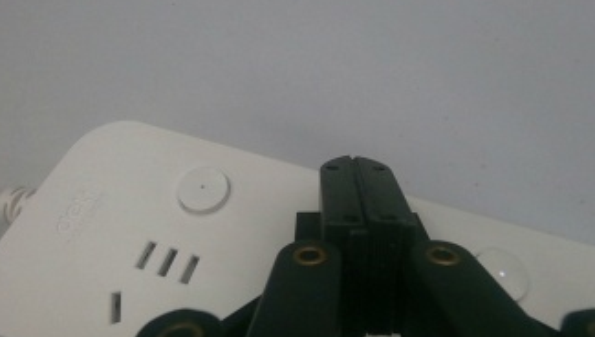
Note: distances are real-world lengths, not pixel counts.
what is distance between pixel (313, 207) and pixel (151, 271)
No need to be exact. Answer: I get 0.05 metres.
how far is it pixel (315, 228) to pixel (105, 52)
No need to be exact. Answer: Around 0.16 metres, point to point.
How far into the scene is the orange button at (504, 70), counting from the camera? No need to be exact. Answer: I don't see the orange button anywhere in the frame.
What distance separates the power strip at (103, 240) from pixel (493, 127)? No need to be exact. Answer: Best guess: 0.15 metres.
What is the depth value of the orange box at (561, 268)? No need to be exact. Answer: I can't tell, because I don't see any orange box.
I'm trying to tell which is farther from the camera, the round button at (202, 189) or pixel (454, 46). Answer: Farther: pixel (454, 46)
